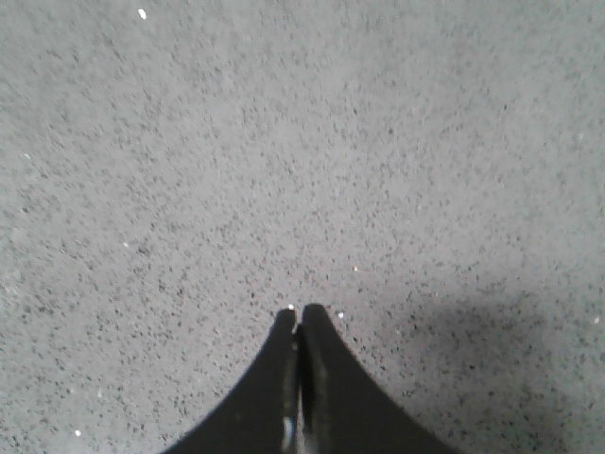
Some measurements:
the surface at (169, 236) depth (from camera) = 11.0 in.
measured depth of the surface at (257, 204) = 11.2 in.
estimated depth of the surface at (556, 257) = 10.2 in.
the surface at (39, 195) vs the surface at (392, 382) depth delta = 2.2 in.
